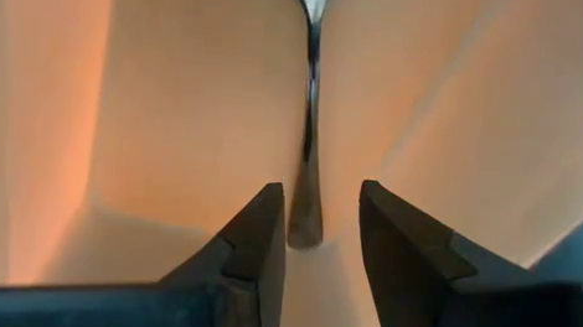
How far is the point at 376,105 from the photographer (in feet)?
0.47

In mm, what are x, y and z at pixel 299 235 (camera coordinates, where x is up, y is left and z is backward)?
(-31, -3, -177)

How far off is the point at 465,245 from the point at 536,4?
9.6 cm

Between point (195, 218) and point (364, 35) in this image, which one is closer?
point (364, 35)

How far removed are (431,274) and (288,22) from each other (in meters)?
0.08

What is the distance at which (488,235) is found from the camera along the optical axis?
0.19 metres

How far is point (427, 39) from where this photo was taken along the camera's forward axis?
0.13m

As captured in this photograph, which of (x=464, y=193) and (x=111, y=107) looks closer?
(x=111, y=107)

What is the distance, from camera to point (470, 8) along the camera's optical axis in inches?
4.86

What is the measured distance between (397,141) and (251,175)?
0.187ft

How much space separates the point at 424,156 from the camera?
6.28 inches

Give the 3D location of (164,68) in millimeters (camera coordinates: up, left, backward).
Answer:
(30, 40, -124)

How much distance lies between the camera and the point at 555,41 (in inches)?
5.29

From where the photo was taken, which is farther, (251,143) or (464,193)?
(464,193)

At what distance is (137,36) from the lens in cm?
11.7

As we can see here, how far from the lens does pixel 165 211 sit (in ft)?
0.53

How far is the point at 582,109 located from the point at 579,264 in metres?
0.11
